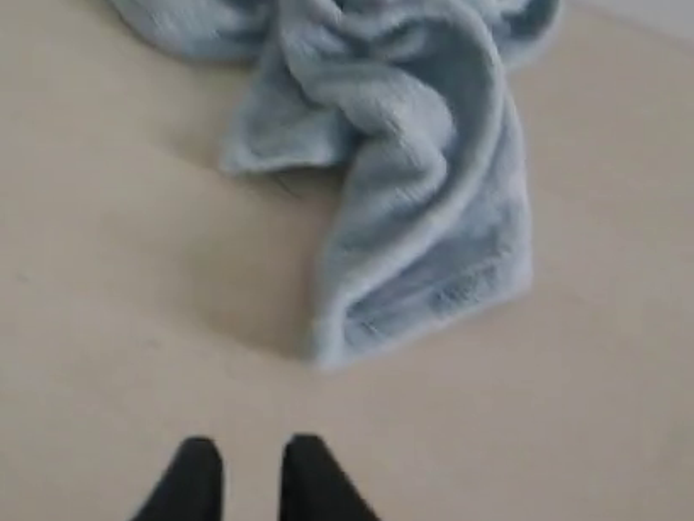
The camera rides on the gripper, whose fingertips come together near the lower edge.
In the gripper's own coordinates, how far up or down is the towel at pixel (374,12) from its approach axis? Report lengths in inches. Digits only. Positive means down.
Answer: -1.8
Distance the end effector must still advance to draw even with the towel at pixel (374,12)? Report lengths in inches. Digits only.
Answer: 13.7
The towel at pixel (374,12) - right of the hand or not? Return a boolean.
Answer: true
